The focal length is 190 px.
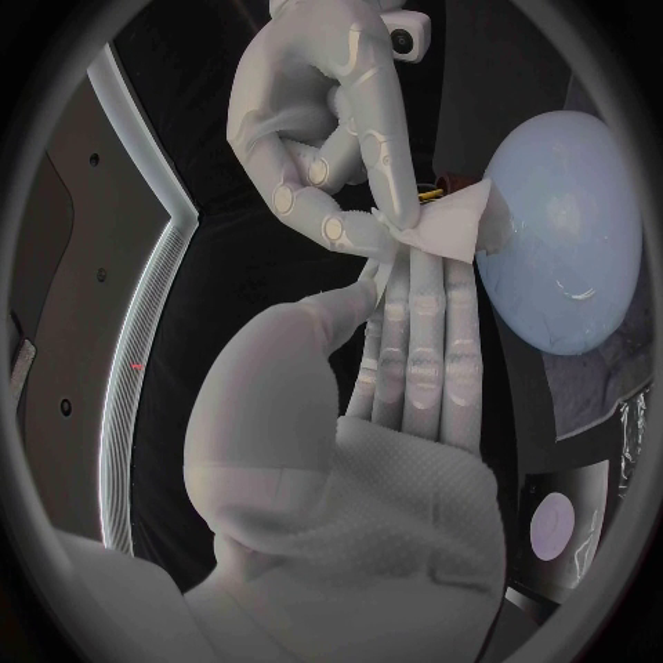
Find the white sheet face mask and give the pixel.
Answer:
(449, 228)

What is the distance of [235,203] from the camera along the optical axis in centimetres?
107.1

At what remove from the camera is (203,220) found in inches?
44.08

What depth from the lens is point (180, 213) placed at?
3.064 feet
